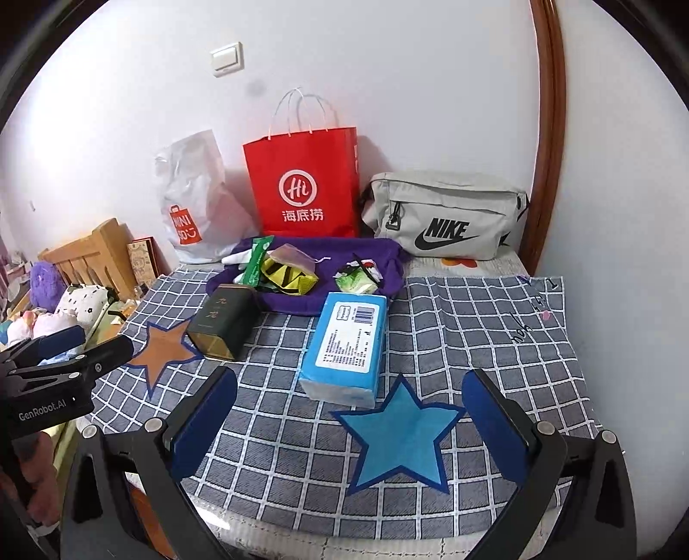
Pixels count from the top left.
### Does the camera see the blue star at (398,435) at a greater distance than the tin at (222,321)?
no

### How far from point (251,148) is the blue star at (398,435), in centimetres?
Close to 59.1 cm.

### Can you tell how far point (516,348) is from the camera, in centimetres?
Roughly 35.5 cm from the viewpoint.

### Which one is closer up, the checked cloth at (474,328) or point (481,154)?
Going with the checked cloth at (474,328).

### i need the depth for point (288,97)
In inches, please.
Somewhere near 19.6 in.

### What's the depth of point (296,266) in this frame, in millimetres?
Somewhere near 489 mm.

